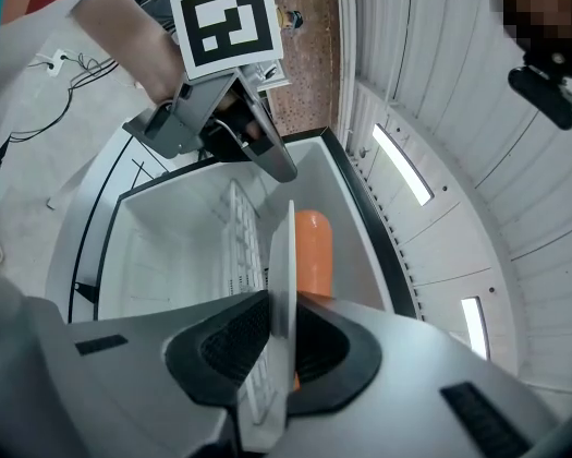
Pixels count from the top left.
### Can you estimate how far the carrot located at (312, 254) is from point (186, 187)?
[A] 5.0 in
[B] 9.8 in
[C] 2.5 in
B

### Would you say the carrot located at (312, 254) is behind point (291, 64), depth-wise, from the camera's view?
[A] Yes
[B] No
B

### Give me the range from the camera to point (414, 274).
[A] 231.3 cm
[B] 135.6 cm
A

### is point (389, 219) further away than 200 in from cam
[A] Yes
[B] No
B

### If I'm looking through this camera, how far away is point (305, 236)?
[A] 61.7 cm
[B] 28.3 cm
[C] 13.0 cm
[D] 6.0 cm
C

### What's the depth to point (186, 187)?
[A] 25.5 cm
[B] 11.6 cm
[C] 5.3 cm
A

